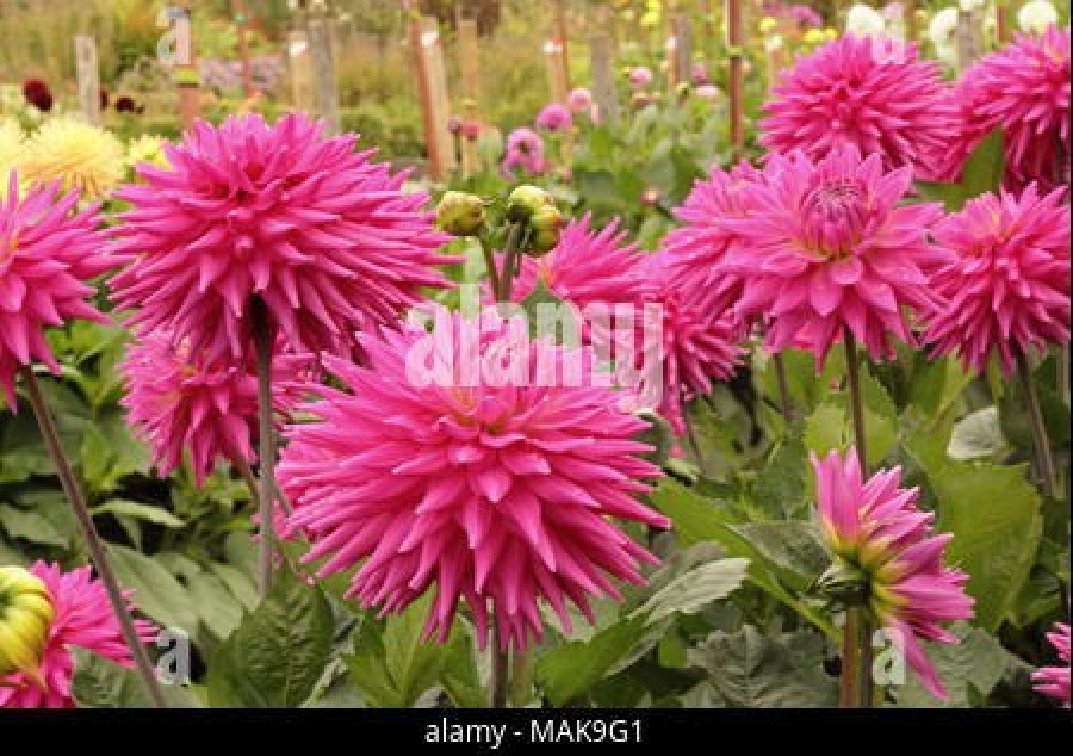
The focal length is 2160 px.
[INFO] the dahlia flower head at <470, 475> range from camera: 36.2 inches
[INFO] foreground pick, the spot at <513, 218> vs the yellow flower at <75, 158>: the spot at <513, 218>
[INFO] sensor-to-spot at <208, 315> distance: 41.1 inches
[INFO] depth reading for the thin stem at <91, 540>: 41.4 inches
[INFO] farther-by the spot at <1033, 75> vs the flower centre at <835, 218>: 18.5 inches
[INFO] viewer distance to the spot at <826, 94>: 57.7 inches
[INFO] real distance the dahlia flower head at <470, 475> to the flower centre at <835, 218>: 11.2 inches
